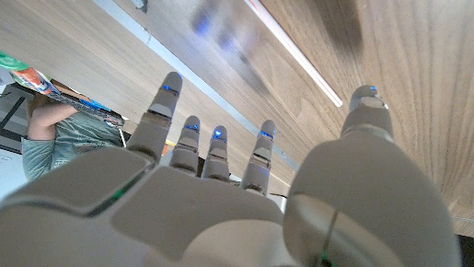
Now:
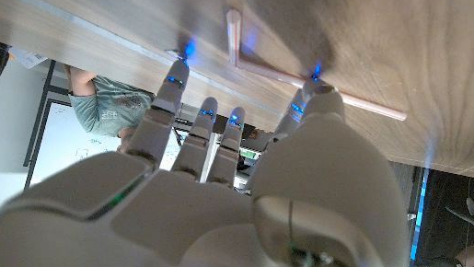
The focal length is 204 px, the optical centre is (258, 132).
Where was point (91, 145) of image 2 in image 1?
hidden
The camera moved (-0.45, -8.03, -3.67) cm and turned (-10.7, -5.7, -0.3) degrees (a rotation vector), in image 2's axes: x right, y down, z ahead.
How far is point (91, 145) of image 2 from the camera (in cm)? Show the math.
Same point in image 1: hidden, so can't triangulate
Depth by eye: about 159.4 cm
